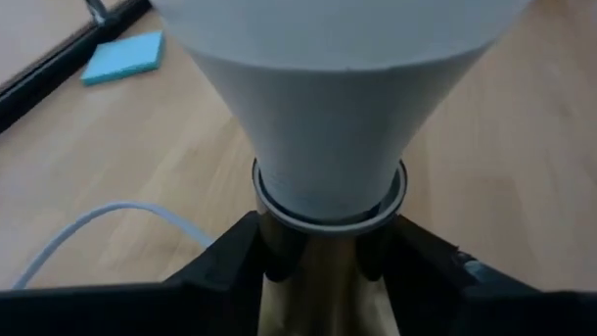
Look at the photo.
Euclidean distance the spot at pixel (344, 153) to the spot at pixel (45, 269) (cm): 19
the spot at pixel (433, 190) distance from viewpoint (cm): 17
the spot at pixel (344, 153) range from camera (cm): 6
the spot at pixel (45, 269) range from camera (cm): 17
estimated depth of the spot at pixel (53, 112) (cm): 28
